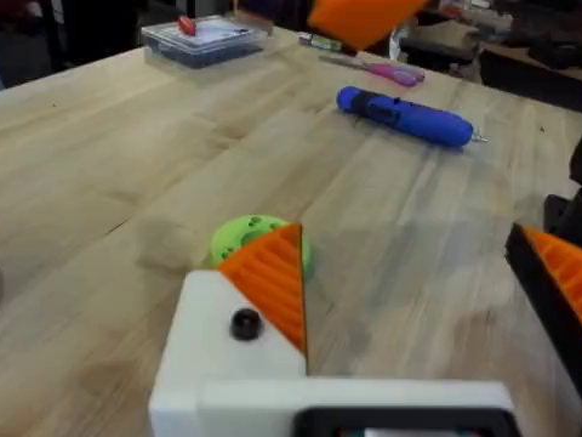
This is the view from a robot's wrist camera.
How far off is the spot at pixel column 291, row 123 from whoever took this picture in cm? Number only. 63.7
For the spot at pixel column 136, row 134 and the spot at pixel column 229, row 375, which is farther from the camera? spot at pixel column 136, row 134
From the camera, how far is the spot at pixel column 215, row 334 in cm? Number only. 15.1
how far between the spot at pixel column 215, row 334 and the spot at pixel column 377, row 107
(Unit: cm) Number only. 56.2
Depth reading at the spot at pixel column 287, row 175 in cm? Number only. 52.6
i need the depth for the spot at pixel column 377, row 107
(Unit: cm) Number only. 65.1
Guess how far the spot at pixel column 20, row 266 is from the lens. (Unit: cm) Number only. 36.3
how far is the spot at pixel column 20, row 266 from the spot at pixel column 291, row 123 in real life
(Unit: cm) Number only. 39.3
